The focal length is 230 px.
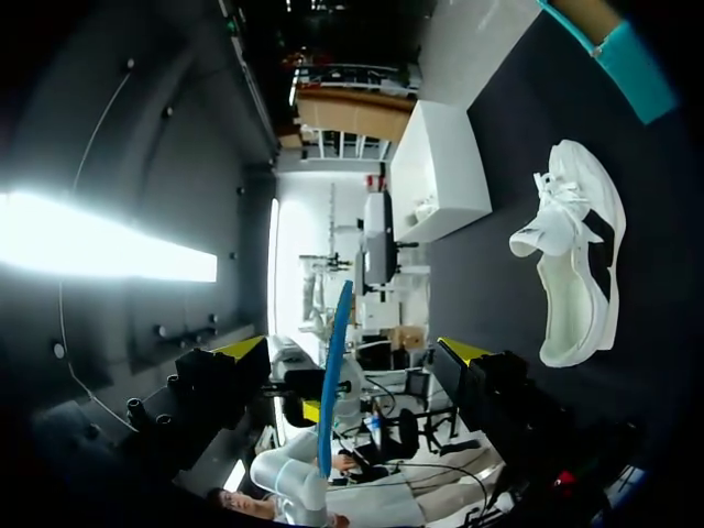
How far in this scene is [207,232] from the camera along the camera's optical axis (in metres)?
3.39

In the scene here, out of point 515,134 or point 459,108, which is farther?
point 459,108

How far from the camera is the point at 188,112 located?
2.24 metres

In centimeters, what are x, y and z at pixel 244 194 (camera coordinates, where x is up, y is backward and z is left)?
(145.6, -472.1, 243.5)

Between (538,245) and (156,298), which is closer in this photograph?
(538,245)

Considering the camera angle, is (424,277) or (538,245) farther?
(424,277)

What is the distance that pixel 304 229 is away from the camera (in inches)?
188.85

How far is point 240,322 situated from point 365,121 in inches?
174.78

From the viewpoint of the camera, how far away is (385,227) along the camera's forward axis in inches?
66.57

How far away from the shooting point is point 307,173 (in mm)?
4920

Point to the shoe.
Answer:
(579,257)

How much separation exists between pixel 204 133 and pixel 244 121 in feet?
2.99

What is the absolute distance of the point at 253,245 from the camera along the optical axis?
184.27 inches

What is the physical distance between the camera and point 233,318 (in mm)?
4222

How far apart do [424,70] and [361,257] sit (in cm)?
275.6

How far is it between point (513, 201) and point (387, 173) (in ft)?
15.73

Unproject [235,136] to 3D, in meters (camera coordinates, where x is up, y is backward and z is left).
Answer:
(2.366, -3.670, 2.267)

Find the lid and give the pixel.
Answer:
[623,68]

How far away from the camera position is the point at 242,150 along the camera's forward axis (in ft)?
13.52
